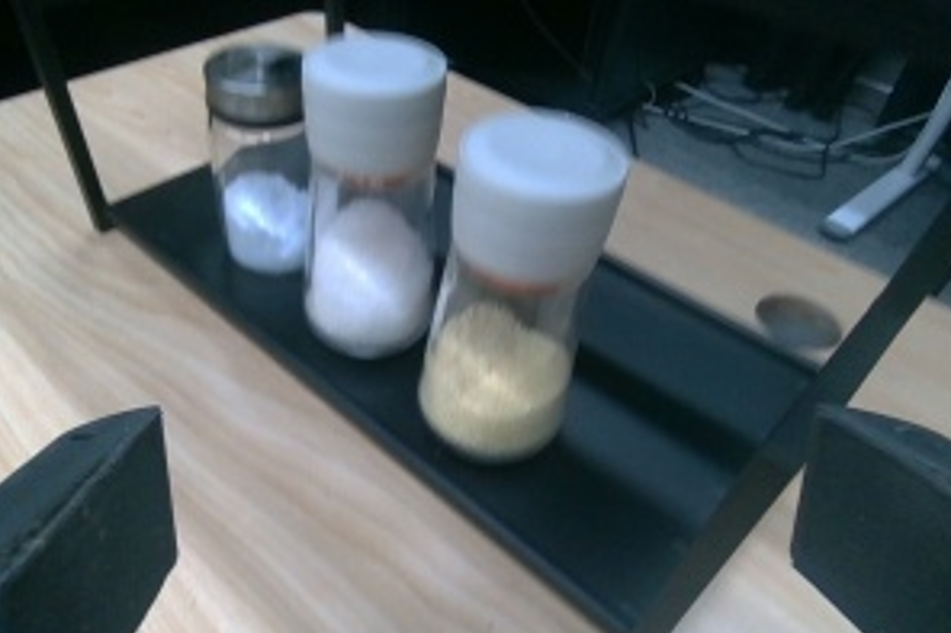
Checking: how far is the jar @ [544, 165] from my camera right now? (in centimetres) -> approximately 21.5 cm
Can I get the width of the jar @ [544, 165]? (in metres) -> approximately 0.047 m
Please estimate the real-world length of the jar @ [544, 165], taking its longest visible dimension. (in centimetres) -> approximately 13.4 cm
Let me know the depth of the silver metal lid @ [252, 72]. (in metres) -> approximately 0.311 m
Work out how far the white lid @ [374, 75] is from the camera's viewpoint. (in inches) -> approximately 9.8 in
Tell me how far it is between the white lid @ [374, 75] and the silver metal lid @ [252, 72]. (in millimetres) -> approximately 90 mm
